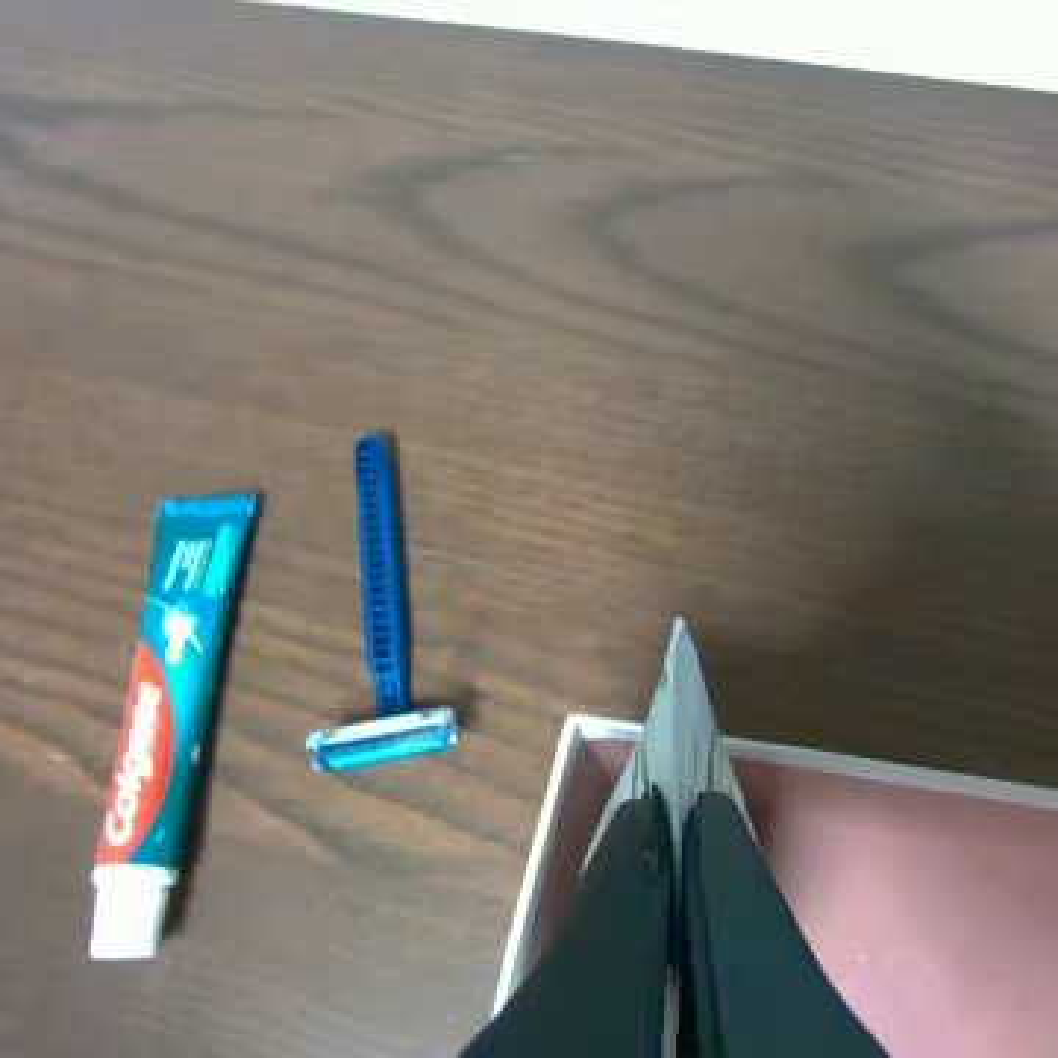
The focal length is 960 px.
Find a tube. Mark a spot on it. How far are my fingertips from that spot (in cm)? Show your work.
Where the fingertips would meet: pixel (671, 875), depth ≈ 9.5 cm
Tube: pixel (201, 533), depth ≈ 32.1 cm
Ahead = object depth - fingertip depth = 32.1 - 9.5 = 22.6 cm
Right of the fingertips ≈ -15.9 cm
Down from the fingertips ≈ -3.2 cm
Straight-line distance = √(ahead² + right² + down²) = √(22.6² + (-15.9)² + (-3.2)²) = 27.8 cm
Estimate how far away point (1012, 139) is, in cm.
38.7
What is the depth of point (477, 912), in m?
0.277
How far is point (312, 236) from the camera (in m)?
0.383
